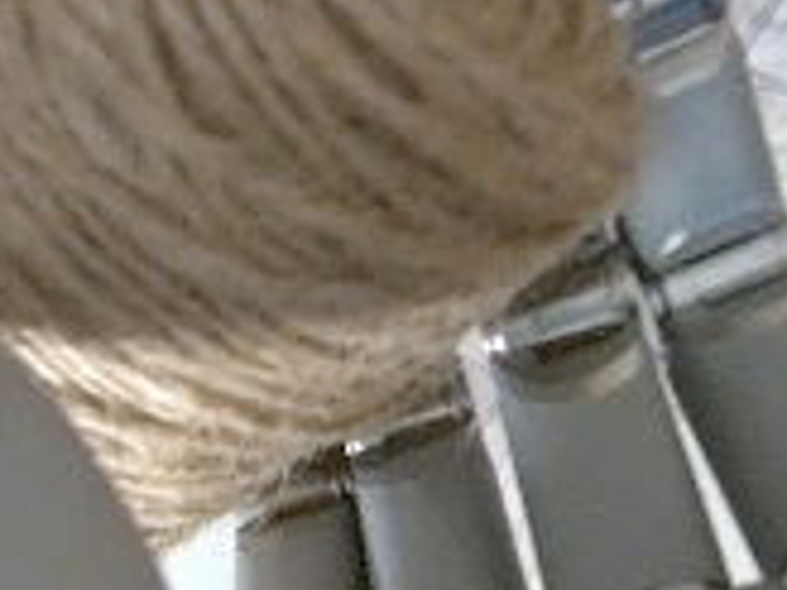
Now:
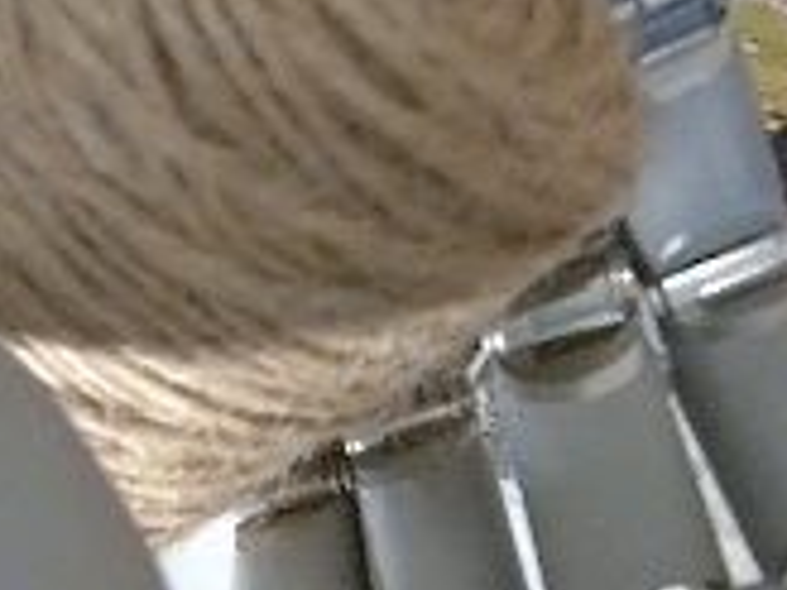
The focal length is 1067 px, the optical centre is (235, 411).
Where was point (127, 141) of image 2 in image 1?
moved
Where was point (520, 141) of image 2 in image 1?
moved
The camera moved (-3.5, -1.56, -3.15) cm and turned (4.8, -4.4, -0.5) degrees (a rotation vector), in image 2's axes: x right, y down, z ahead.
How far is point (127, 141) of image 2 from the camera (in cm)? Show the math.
Same point in image 1: it moved, so can't triangulate
Estimated depth ≈ 8.0 cm
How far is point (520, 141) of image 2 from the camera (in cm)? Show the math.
Same point in image 1: it moved, so can't triangulate
Estimated depth ≈ 8.3 cm
